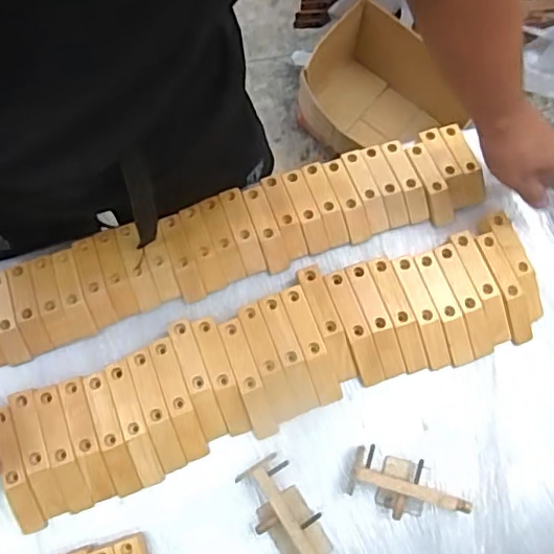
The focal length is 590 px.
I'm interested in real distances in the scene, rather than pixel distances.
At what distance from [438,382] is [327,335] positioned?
131 millimetres

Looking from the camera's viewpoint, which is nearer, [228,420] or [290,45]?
[228,420]

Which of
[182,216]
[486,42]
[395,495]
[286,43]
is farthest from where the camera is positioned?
[286,43]

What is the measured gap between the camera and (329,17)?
138.2 centimetres

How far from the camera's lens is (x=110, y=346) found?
2.132 feet

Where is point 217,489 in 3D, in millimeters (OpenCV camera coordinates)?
(-61, 221, 613)

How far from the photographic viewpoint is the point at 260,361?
62.1 centimetres

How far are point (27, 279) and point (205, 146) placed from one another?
25.6 centimetres

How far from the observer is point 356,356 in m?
0.632

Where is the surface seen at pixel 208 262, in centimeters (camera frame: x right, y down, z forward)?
(-7.7, -1.6, 66.1)

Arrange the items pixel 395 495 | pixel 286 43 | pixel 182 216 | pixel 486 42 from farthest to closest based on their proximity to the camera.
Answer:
pixel 286 43
pixel 182 216
pixel 395 495
pixel 486 42

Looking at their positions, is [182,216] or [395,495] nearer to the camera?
[395,495]

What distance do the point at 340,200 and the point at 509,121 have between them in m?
0.199

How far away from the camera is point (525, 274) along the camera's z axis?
65.8cm

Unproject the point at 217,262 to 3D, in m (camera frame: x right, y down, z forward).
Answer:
(-0.066, -0.016, 0.662)

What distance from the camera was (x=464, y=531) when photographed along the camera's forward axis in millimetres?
605

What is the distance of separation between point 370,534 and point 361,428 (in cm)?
10.6

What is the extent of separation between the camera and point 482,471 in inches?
24.38

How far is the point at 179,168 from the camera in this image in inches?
22.41

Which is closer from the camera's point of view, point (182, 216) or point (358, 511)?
point (358, 511)

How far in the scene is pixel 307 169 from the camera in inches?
27.37

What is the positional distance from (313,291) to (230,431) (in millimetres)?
172

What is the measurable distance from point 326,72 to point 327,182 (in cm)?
94.2
